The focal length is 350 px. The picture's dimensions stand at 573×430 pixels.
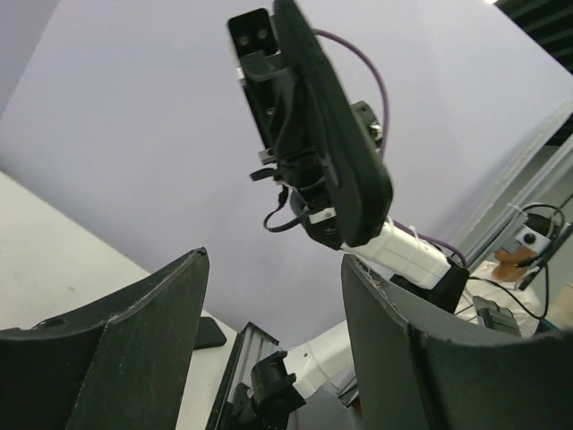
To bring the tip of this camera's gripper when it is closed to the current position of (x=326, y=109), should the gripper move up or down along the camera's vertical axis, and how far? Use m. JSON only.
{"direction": "up", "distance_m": 0.072}

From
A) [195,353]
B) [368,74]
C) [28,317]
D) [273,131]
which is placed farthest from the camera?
[368,74]

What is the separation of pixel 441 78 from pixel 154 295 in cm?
85.4

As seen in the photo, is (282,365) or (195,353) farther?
(195,353)

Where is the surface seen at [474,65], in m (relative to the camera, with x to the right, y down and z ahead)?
(0.424, -0.341, 0.776)

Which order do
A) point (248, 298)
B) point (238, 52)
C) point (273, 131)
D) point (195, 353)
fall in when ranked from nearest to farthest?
1. point (273, 131)
2. point (238, 52)
3. point (195, 353)
4. point (248, 298)

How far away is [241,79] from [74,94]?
0.636 m

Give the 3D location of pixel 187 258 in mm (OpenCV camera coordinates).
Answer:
(-37, 15, 133)

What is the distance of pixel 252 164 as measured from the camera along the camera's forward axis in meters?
0.789

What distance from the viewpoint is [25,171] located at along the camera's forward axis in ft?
2.622

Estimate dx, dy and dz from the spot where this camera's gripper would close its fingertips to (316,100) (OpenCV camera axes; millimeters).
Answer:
(22, -80, 37)

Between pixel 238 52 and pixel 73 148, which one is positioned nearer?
pixel 238 52

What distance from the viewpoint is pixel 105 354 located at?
0.069 metres

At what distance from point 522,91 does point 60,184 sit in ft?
3.539

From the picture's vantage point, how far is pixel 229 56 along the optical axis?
742mm

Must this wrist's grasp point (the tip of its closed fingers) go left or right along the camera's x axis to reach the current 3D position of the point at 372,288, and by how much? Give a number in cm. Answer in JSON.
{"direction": "right", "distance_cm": 3.0}

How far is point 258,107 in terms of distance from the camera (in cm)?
29.3

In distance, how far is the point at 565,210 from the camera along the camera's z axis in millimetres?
3205

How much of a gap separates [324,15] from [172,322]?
79.6 cm

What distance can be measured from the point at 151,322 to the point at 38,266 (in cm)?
64.7

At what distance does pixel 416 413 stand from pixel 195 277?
3.54 inches

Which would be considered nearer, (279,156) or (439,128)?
(279,156)

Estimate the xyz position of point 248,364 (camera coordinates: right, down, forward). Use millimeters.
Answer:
(-77, 308, 745)

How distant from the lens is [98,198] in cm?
81.0

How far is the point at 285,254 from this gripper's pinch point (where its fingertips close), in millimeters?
691

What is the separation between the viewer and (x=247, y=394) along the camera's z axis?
638 millimetres

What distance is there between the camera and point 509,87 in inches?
31.06
